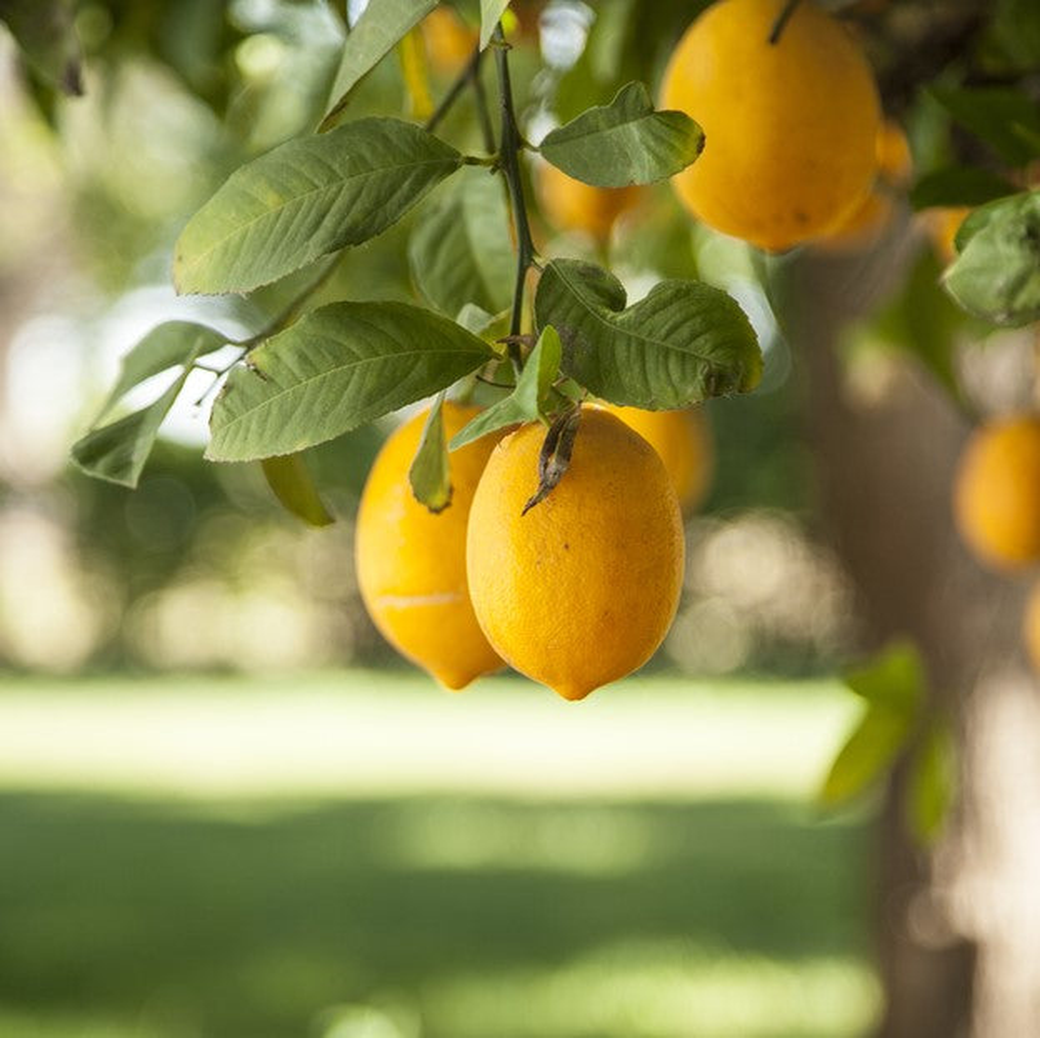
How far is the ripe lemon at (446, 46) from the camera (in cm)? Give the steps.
Opposite edges: (424, 20), (466, 63)
Real size ≈ 2.7 cm
Size in the image = √((466 - 424)² + (63 - 20)²) = 60 px
Focal length ≈ 2760 px
Distance from the camera = focal length × real size / size in the image = 2760 × 2.7 / 60 = 124.2 cm
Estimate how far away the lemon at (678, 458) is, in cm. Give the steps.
Opposite edges: (603, 405), (688, 515)
Real size ≈ 4.8 cm
Size in the image = √((688 - 603)² + (515 - 405)²) = 139 px
Distance from the camera = focal length × real size / size in the image = 2760 × 4.8 / 139 = 95.3 cm
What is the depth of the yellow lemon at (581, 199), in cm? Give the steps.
Opposite edges: (538, 174), (638, 201)
Real size ≈ 4.1 cm
Size in the image = √((638 - 538)² + (201 - 174)²) = 104 px
Distance from the camera = focal length × real size / size in the image = 2760 × 4.1 / 104 = 108.8 cm
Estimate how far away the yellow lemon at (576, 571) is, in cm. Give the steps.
Opposite edges: (583, 409), (581, 699)
Real size ≈ 7.5 cm
Size in the image = √((583 - 581)² + (699 - 409)²) = 290 px
Distance from the camera = focal length × real size / size in the image = 2760 × 7.5 / 290 = 71.4 cm
